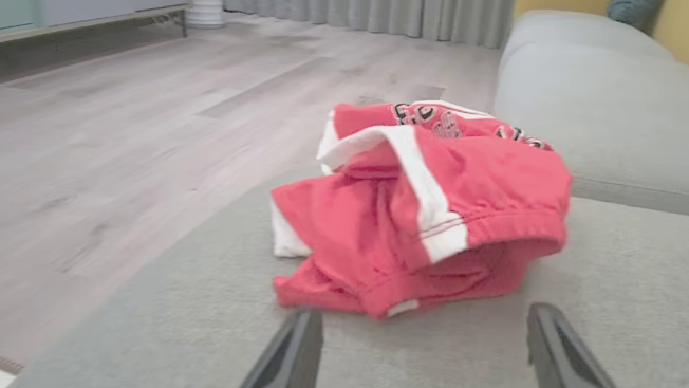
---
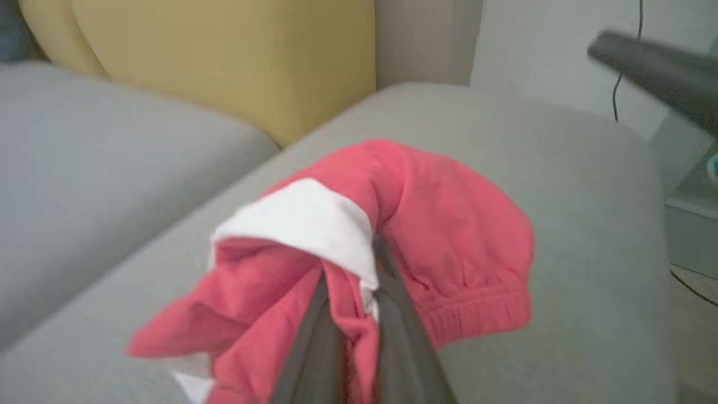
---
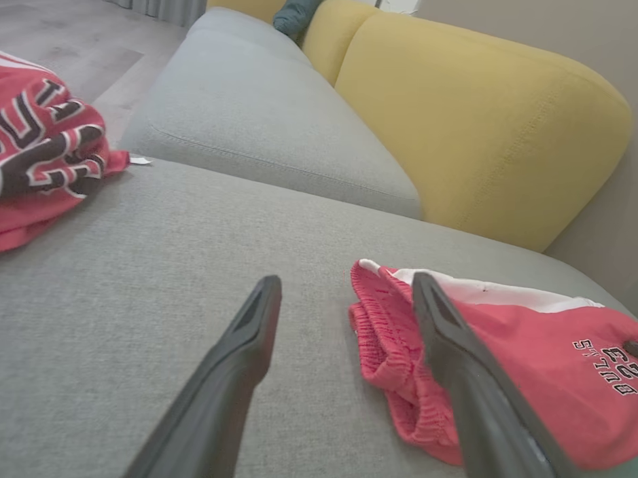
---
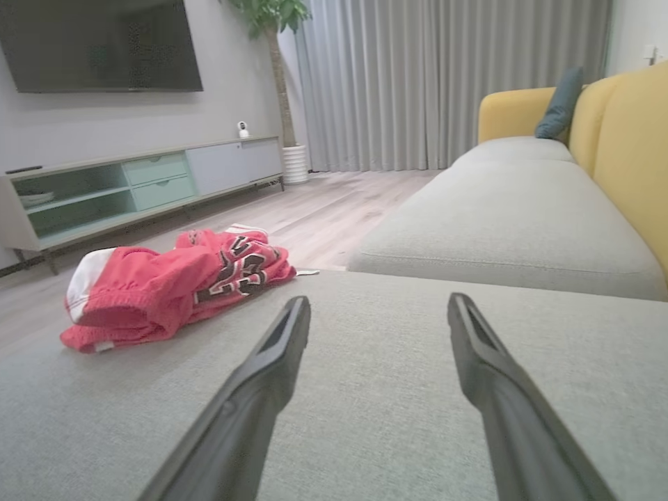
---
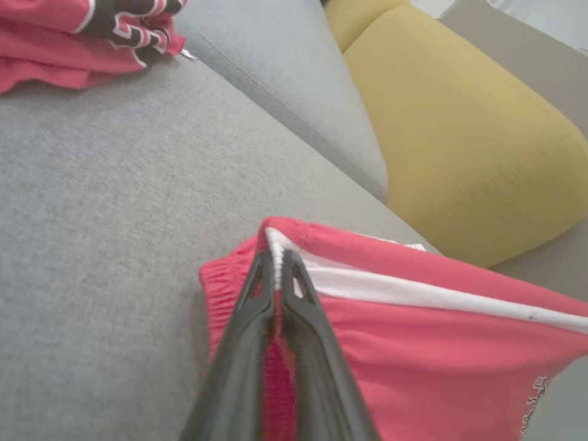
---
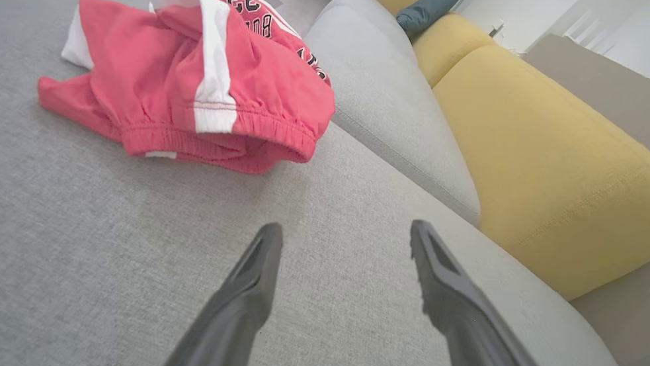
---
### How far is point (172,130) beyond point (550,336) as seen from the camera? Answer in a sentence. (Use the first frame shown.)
Depth-wise, point (172,130) exceeds point (550,336) by 5.6 ft.

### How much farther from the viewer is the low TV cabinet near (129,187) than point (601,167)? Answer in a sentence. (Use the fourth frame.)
Measured from the camera, the low TV cabinet near (129,187) sits behind point (601,167) by 3.7 ft.

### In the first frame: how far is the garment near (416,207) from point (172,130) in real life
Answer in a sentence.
Point (172,130) and the garment near (416,207) sit about 5.4 ft from each other.

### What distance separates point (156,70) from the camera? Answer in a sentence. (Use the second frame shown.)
Seen from the camera, point (156,70) lies at a depth of 2.7 ft.

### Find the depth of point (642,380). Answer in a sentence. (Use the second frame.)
The range from the camera to point (642,380) is 0.6 ft.

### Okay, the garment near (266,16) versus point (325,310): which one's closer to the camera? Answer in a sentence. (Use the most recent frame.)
When the garment near (266,16) and point (325,310) are compared by distance to the camera, the closer is point (325,310).

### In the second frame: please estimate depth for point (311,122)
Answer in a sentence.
From the lens, point (311,122) is about 1.9 ft away.

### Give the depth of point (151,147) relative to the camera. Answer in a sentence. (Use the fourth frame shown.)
The camera depth at point (151,147) is 8.7 ft.

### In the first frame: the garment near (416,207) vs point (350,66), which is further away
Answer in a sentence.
Of the garment near (416,207) and point (350,66), the camera is farther from point (350,66).

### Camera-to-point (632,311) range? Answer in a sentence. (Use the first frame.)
Point (632,311) appears at a camera distance of 1.0 ft.

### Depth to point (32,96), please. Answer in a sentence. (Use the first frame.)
The range from the camera to point (32,96) is 6.7 ft.

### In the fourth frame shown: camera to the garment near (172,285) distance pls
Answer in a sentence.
The distance between the lens and the garment near (172,285) is 1.2 ft.

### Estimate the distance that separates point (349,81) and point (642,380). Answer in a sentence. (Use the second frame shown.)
Going straight from point (349,81) to point (642,380) covers 2.1 ft.

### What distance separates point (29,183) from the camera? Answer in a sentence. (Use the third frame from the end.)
Point (29,183) is at a depth of 6.1 ft.

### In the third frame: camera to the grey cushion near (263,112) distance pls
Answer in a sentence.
The camera depth at the grey cushion near (263,112) is 2.1 ft.

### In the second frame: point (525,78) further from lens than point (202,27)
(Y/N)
Y.

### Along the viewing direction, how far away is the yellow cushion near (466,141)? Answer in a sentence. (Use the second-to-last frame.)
Judging by eye, the yellow cushion near (466,141) is 2.2 ft from the camera.

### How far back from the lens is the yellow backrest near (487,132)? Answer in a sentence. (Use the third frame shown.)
Judging by eye, the yellow backrest near (487,132) is 2.1 ft from the camera.

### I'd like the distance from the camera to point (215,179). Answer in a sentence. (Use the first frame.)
Point (215,179) sits 4.8 ft from the camera.

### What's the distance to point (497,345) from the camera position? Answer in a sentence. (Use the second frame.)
Point (497,345) is at a depth of 0.7 ft.

